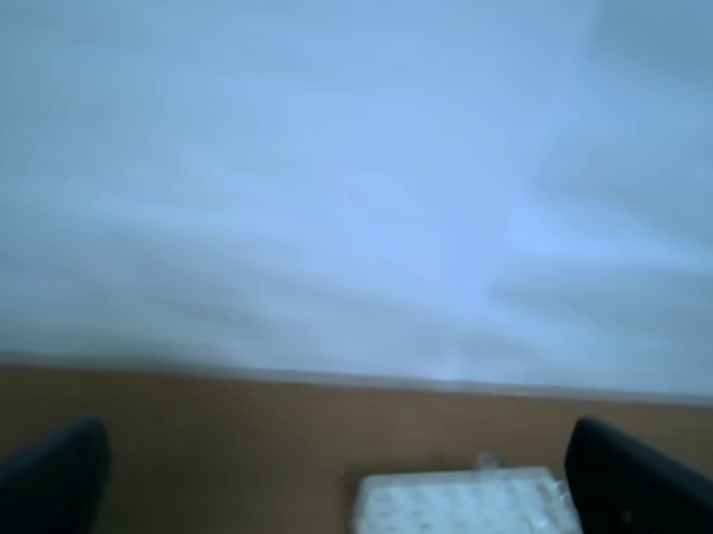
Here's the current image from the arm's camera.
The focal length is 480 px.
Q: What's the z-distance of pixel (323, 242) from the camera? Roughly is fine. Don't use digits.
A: Four hundred eighty millimetres
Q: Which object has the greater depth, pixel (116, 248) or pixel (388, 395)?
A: Pixel (388, 395)
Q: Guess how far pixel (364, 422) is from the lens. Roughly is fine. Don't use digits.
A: Five hundred forty millimetres
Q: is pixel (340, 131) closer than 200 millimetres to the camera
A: Nope
